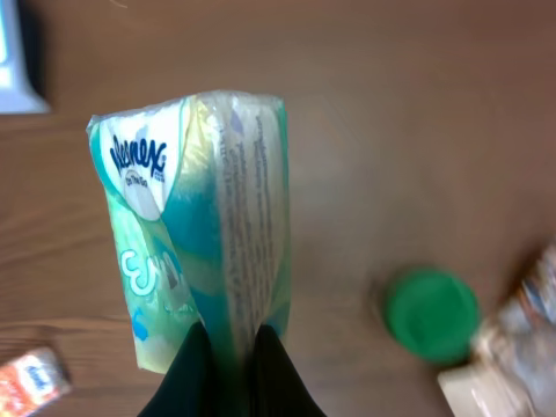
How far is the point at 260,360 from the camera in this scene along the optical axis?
7.4 cm

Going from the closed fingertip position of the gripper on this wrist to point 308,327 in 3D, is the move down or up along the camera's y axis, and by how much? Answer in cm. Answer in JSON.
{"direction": "down", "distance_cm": 8.1}

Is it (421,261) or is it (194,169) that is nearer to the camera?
(194,169)

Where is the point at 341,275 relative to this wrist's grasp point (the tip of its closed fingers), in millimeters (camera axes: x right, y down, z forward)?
(69, 30, 275)

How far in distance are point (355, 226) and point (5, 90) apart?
361mm

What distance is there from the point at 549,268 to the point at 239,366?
13.03 inches

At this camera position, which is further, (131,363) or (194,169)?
(131,363)

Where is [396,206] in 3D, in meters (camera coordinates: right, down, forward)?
(0.112, -0.002, 0.370)

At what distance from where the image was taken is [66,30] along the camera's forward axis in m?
0.384

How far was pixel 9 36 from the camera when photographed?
33.3 cm

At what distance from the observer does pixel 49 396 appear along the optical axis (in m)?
0.359

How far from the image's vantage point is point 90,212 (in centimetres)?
37.7

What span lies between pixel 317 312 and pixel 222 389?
31.7 cm

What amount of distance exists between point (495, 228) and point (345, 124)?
16.9 cm

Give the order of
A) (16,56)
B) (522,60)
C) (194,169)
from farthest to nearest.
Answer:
(522,60)
(16,56)
(194,169)

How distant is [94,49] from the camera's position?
0.382m

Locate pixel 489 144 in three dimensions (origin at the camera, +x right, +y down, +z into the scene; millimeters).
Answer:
(197, -60, 369)

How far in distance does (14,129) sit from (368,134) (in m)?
0.374

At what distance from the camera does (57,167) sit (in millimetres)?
380

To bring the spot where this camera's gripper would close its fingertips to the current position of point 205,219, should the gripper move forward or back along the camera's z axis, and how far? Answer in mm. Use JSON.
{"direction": "back", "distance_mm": 24}

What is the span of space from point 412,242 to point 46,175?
38.0 cm

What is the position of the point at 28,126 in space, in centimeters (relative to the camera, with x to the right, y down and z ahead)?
(-27.0, -8.9, 38.2)

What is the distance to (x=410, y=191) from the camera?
1.214 ft

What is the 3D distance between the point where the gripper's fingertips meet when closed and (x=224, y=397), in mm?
33

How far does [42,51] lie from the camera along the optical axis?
383 millimetres

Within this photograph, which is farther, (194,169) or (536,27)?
(536,27)

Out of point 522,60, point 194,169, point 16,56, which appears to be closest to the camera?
point 194,169
